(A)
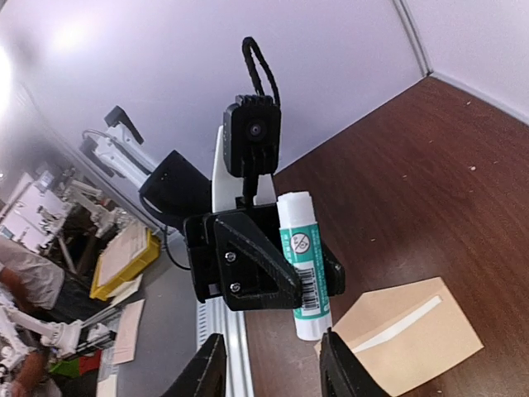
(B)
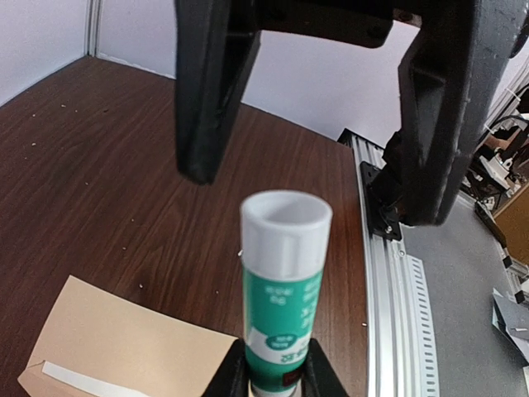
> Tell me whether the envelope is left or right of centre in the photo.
Left.
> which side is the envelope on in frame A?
Right.
